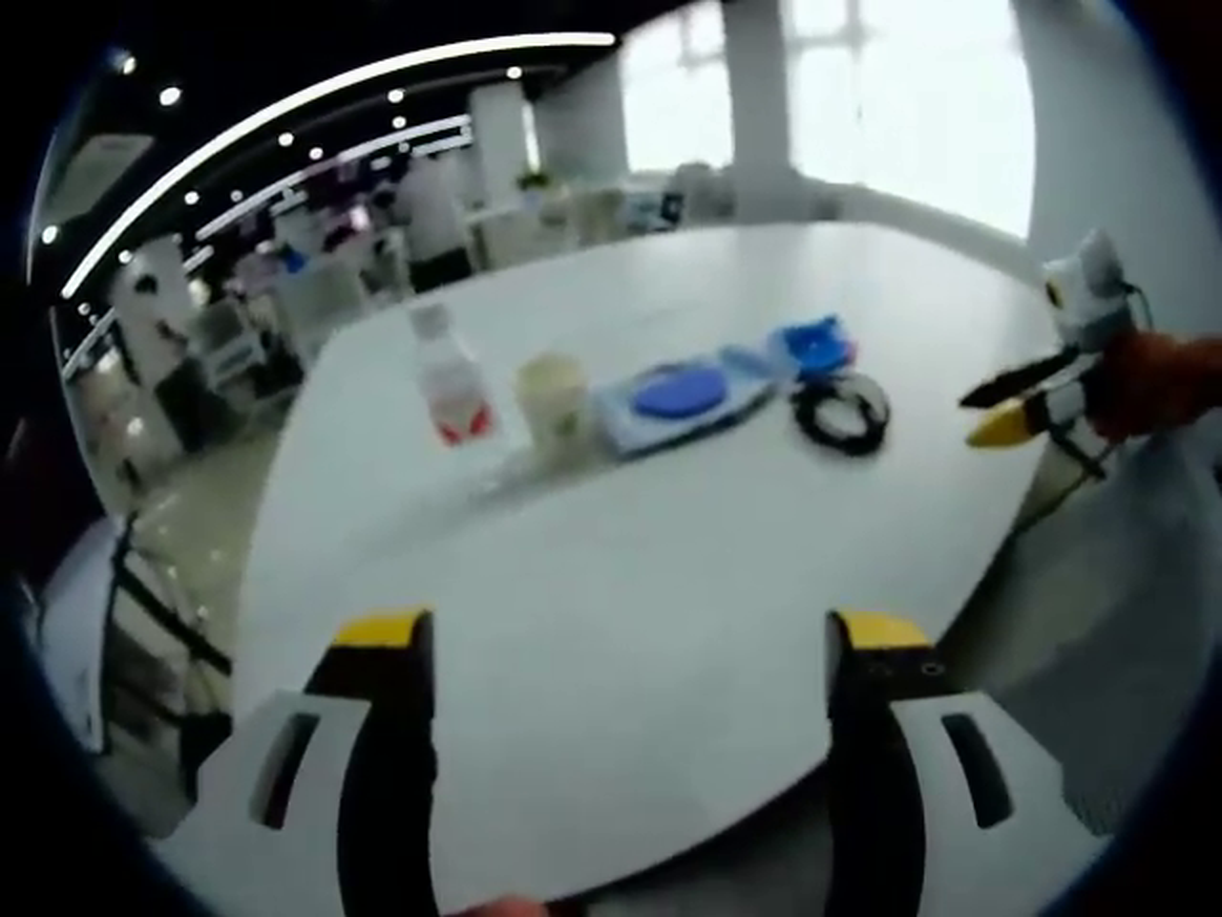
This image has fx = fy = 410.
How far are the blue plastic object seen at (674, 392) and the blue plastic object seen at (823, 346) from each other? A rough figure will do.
approximately 227 millimetres
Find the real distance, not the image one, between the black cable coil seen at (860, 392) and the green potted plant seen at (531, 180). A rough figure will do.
approximately 3525 millimetres
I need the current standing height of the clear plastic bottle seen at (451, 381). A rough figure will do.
approximately 162 millimetres
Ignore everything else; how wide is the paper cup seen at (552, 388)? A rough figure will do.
approximately 55 millimetres
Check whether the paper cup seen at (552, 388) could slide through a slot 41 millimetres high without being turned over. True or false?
false
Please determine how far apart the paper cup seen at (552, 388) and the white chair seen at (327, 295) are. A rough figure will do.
approximately 2242 millimetres
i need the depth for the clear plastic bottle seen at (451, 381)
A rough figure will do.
approximately 281 millimetres
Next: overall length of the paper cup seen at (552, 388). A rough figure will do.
approximately 100 millimetres
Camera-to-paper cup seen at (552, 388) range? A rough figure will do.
approximately 331 millimetres
